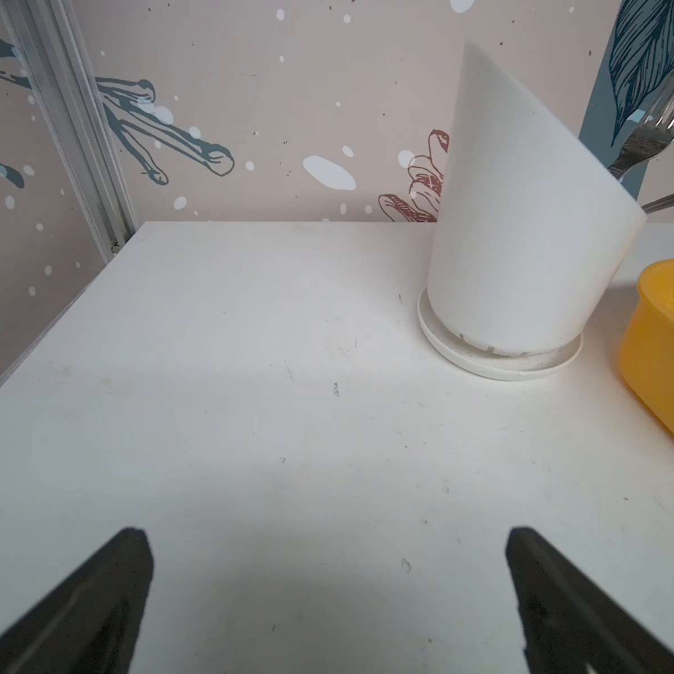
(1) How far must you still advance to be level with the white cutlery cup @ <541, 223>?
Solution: ~0.129 m
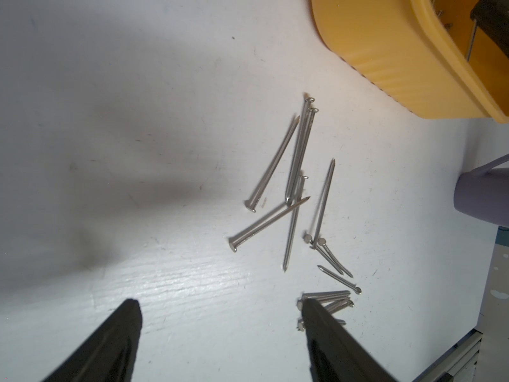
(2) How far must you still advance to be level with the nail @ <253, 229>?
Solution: ~0.063 m
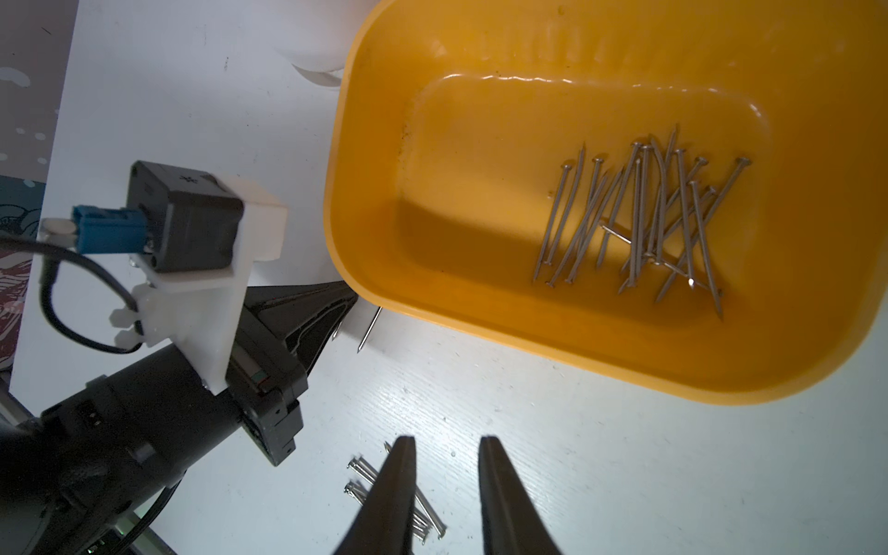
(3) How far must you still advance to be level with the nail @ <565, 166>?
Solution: ~0.142 m
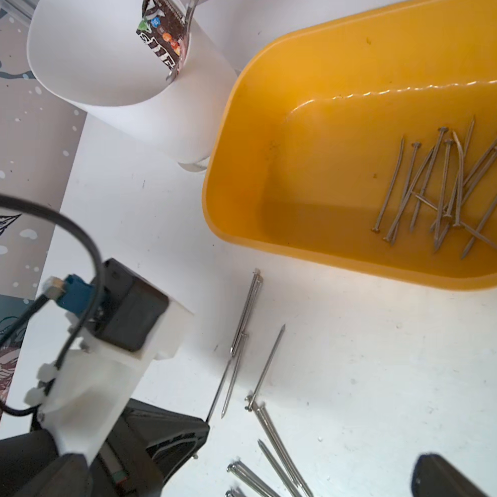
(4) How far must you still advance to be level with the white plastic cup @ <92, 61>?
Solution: ~0.308 m
